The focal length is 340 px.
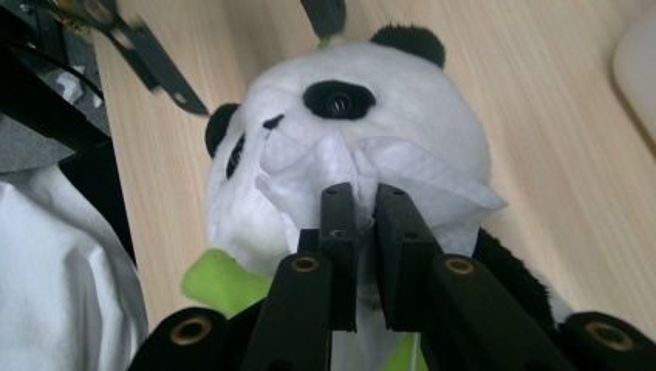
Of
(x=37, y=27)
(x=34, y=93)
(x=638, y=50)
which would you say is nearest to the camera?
(x=638, y=50)

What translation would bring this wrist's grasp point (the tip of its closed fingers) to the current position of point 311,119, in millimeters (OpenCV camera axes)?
(-14, -28, 0)

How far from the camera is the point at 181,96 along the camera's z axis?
12.6 cm

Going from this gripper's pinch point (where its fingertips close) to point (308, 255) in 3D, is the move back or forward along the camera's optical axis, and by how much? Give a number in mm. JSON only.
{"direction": "back", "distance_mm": 42}

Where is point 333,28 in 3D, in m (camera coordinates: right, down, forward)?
(0.003, -0.071, 0.152)

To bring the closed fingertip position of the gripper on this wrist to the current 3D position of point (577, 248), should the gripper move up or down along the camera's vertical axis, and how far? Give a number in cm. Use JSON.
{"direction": "down", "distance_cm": 3.2}

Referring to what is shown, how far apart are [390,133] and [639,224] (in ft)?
0.641

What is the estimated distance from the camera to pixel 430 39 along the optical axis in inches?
6.13

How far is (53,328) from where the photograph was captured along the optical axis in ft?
0.849

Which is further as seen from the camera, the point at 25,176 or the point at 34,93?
the point at 34,93

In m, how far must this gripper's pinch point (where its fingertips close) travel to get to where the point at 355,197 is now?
0.014

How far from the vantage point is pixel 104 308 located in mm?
285

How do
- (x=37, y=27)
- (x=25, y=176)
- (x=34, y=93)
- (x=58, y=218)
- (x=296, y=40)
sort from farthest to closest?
(x=37, y=27), (x=34, y=93), (x=25, y=176), (x=58, y=218), (x=296, y=40)

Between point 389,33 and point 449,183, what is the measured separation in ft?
0.287

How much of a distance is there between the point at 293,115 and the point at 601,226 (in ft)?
0.672

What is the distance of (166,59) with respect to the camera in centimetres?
12.0

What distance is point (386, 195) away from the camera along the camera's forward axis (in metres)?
0.093

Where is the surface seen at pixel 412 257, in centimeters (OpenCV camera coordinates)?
(1.8, 1.5, 7.1)

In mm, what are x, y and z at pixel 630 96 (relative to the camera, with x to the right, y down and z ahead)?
(185, -54, 204)

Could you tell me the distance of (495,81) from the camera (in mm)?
227

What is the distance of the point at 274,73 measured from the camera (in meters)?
0.141

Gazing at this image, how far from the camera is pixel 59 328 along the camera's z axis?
0.852 feet

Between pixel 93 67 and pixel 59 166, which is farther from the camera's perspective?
pixel 93 67

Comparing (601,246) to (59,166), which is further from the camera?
(59,166)

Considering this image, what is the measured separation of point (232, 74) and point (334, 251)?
21.4 centimetres

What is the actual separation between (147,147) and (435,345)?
24.4 centimetres

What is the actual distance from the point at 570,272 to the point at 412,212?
0.178 meters
